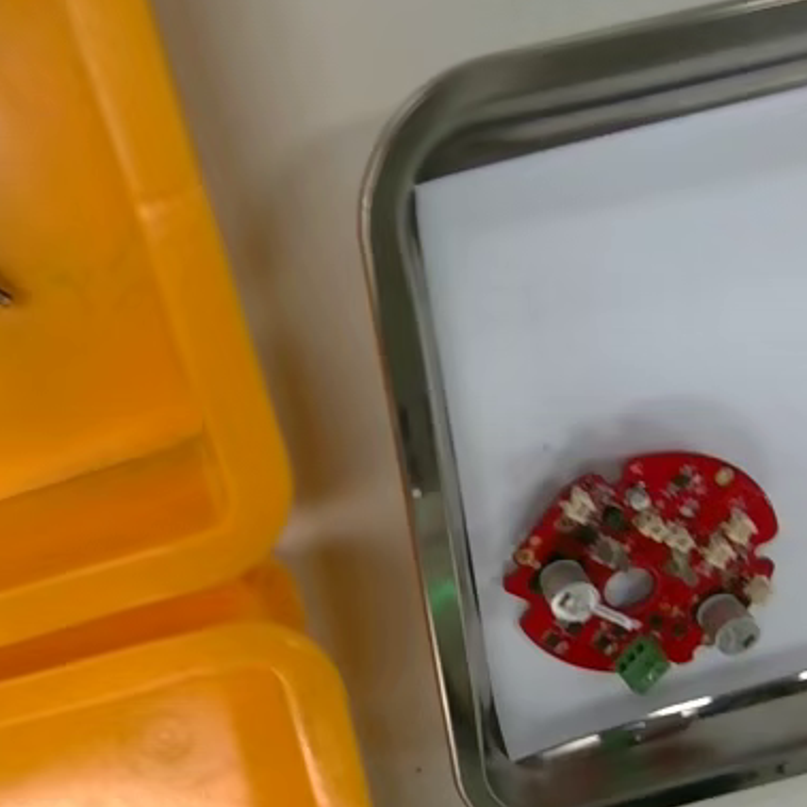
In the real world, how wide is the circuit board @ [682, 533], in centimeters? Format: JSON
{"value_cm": 9.1}
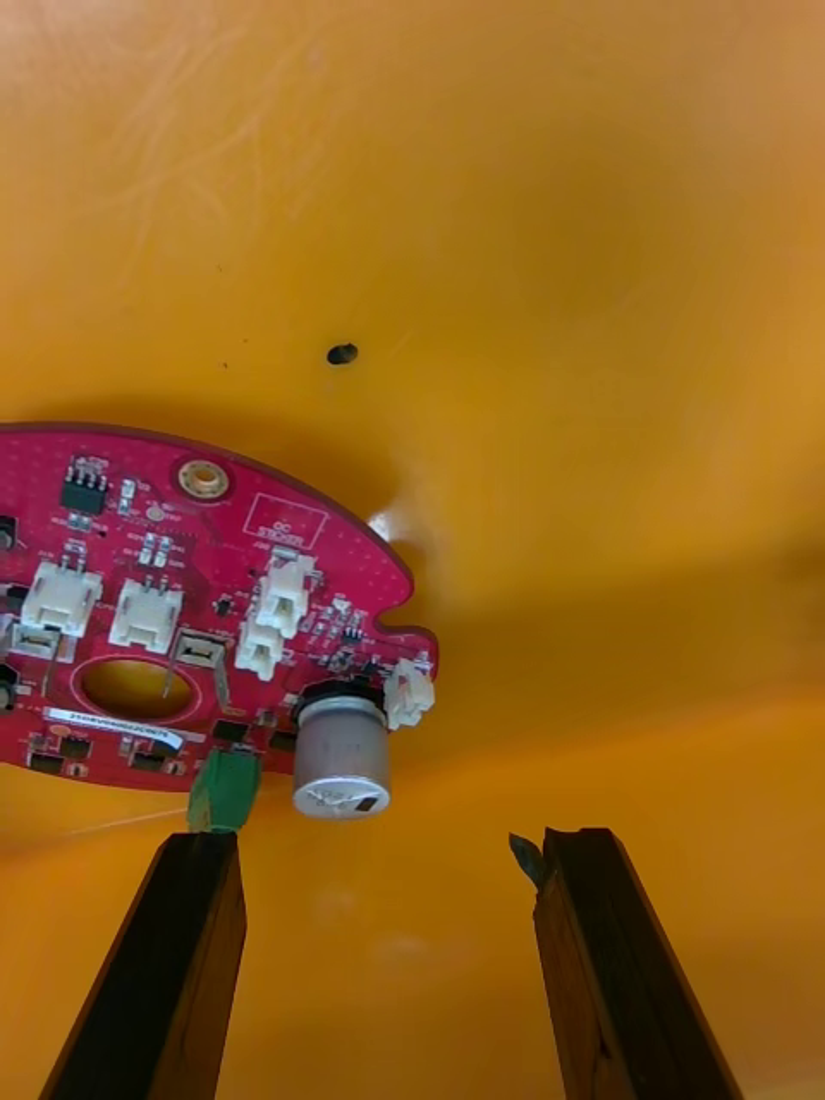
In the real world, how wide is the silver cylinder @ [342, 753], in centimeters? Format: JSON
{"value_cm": 1.5}
